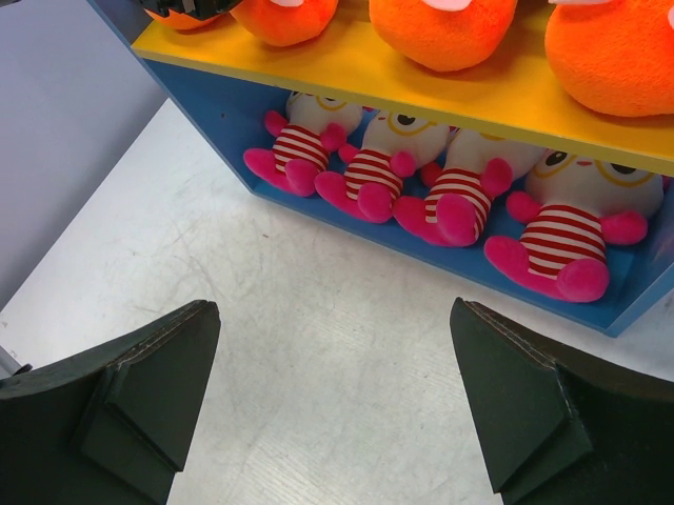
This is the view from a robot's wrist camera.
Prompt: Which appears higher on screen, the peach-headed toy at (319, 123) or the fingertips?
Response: the peach-headed toy at (319, 123)

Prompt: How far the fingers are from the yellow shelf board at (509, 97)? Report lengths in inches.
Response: 7.1 in

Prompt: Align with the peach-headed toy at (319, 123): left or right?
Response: left

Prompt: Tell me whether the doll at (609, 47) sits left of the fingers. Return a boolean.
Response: false

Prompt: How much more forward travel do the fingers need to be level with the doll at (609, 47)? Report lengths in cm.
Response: 10.1 cm

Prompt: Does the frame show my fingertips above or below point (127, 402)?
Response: above

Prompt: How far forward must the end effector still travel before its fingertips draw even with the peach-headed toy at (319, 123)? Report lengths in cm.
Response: 40.7 cm

